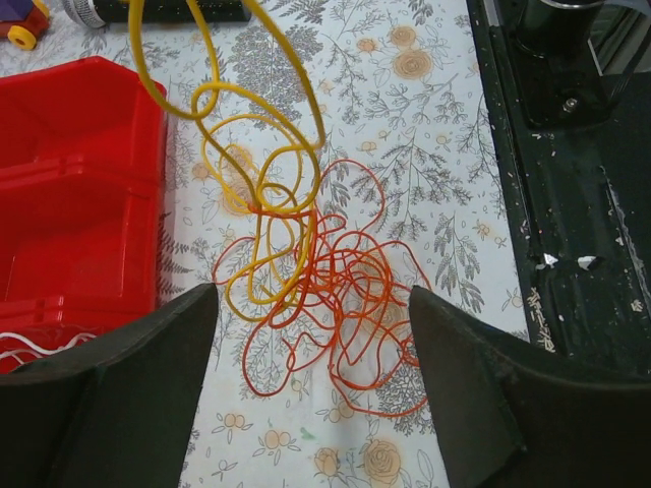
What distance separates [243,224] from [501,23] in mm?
335

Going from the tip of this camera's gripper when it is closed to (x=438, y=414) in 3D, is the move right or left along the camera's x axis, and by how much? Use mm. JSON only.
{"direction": "right", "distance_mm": 36}

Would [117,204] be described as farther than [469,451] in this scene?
Yes

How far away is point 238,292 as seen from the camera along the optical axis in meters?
0.347

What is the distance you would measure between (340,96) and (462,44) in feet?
0.450

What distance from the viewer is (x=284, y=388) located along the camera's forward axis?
12.29 inches

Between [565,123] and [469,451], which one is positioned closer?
[469,451]

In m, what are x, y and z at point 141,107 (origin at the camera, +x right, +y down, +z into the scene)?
(-0.170, -0.136, 0.384)

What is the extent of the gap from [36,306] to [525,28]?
47.6cm

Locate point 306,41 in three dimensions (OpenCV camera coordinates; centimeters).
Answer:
(-1.2, -23.0, 44.1)

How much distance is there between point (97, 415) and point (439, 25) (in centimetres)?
47.1

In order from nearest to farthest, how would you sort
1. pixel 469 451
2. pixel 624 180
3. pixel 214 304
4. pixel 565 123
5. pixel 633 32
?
1. pixel 469 451
2. pixel 214 304
3. pixel 624 180
4. pixel 565 123
5. pixel 633 32

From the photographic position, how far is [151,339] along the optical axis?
0.091 meters

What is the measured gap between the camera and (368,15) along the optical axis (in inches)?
17.37

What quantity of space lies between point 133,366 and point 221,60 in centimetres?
44.4

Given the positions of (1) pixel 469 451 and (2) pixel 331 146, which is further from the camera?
(2) pixel 331 146

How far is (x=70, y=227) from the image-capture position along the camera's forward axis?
0.393 metres

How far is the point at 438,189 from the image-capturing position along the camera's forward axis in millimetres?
353

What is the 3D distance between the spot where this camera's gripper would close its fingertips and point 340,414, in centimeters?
18.5

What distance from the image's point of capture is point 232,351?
32.9cm

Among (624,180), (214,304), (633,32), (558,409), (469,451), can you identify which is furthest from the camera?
(633,32)

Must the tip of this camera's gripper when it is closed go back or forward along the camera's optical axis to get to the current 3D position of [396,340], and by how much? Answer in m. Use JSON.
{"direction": "forward", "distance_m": 0.163}

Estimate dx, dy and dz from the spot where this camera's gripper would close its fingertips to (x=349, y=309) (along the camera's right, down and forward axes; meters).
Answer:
(0.027, 0.033, 0.177)

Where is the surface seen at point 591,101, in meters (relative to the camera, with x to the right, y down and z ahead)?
(0.247, -0.132, 0.355)

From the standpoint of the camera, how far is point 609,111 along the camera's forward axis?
1.149 ft

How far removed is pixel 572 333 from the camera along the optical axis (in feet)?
0.977

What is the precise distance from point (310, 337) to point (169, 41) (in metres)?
0.396
